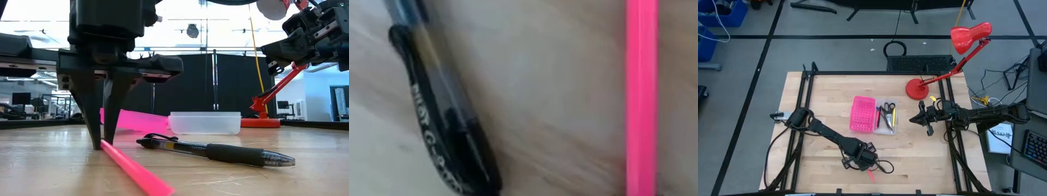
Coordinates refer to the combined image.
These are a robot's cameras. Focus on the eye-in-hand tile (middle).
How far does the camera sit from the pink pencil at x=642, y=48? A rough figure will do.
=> 8 centimetres
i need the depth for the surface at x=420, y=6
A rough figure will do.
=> 9 centimetres
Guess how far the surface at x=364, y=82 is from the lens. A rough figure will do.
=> 10 centimetres
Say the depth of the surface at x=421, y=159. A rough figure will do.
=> 10 centimetres
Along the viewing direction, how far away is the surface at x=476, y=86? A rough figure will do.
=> 9 centimetres
